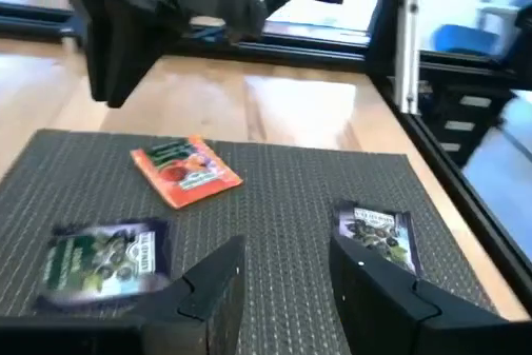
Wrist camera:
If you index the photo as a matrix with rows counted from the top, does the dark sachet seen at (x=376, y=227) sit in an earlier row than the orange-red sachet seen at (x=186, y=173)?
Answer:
No.
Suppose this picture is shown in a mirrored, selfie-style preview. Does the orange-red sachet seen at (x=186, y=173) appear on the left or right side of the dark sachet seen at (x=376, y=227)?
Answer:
Right.
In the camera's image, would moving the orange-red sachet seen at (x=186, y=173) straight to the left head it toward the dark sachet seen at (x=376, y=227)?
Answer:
No.
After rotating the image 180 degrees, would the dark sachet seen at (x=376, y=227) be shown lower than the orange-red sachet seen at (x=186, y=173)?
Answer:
No.
